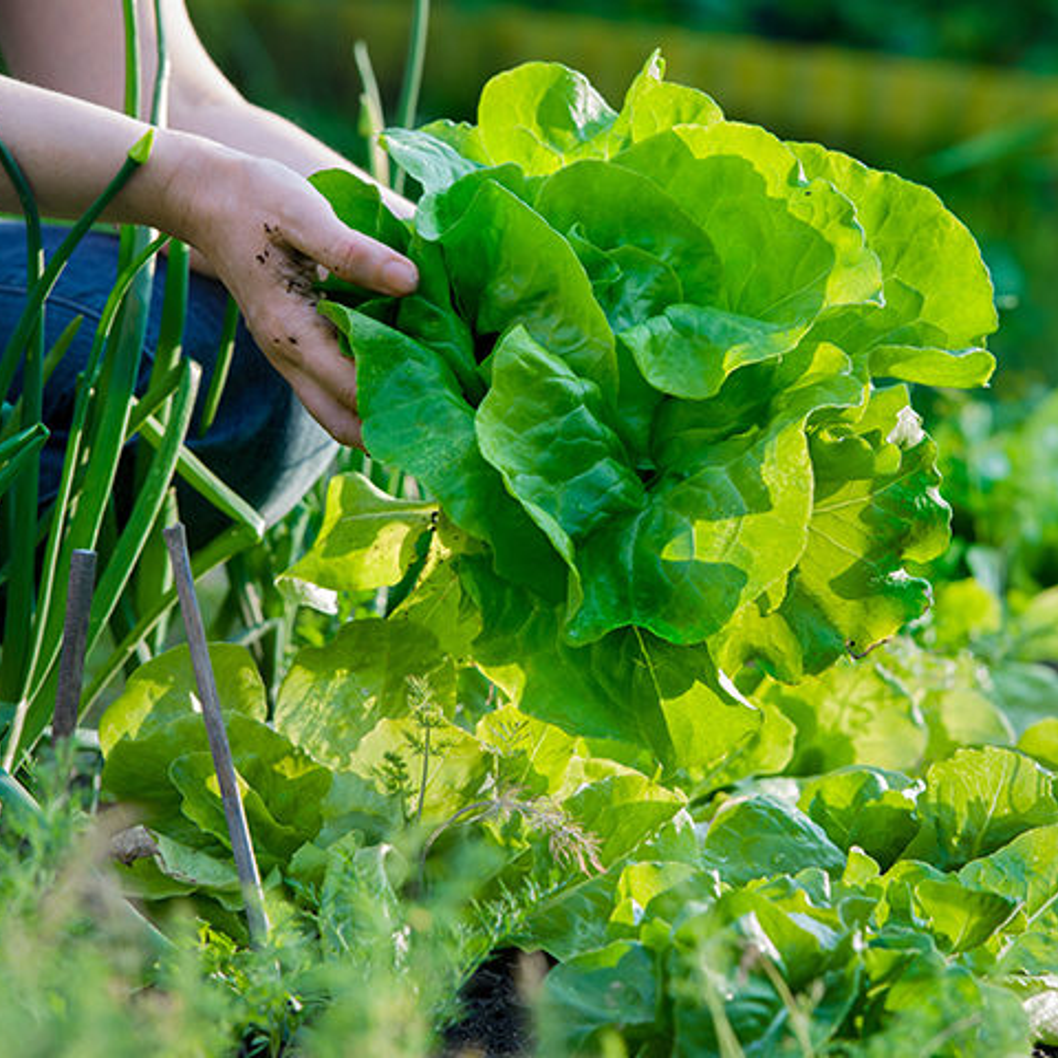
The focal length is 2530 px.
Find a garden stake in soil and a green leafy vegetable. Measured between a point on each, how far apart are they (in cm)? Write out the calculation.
Garden stake in soil: at (217, 735), depth ~ 111.1 cm
Green leafy vegetable: at (664, 395), depth ~ 119.8 cm
Offset in the image plane ~ 24.9 cm
Depth offset = 119.8 - 111.1 = 8.7 cm
Total distance = sqrt(offset in the image plane**2 + depth offset**2) = sqrt(24.9**2 + 8.7**2) = 26.4 cm
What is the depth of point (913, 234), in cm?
123.2
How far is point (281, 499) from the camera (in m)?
1.54
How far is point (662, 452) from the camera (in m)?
1.20
